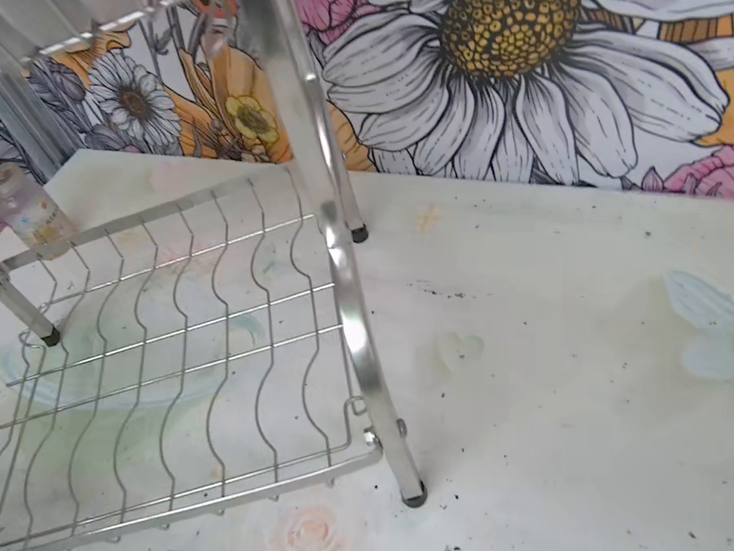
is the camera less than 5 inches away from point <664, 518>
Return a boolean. false
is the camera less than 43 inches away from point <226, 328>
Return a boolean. true
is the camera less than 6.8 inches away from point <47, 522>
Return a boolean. false
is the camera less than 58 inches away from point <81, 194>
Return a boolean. true
